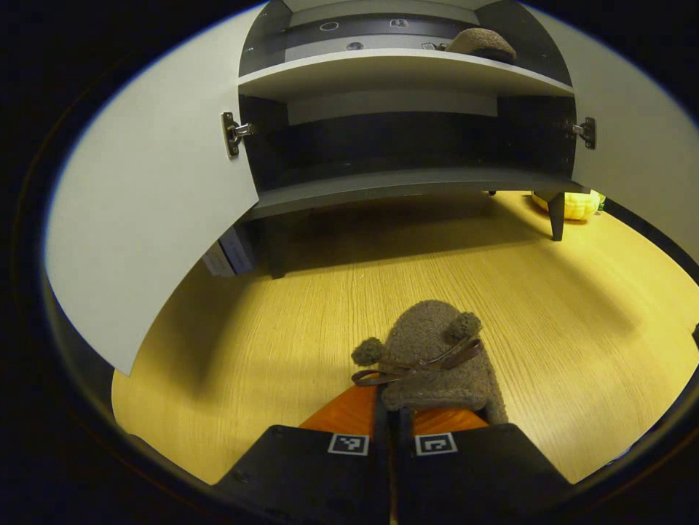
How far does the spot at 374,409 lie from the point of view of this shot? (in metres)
0.091 m
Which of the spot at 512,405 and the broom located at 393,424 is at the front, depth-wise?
This image doesn't seem to have a broom in it.
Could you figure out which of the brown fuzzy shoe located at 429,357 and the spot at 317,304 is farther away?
the spot at 317,304
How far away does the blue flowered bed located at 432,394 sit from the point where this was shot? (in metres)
I can't tell, because I don't see any blue flowered bed.
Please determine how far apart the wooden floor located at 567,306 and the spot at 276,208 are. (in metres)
0.365 m
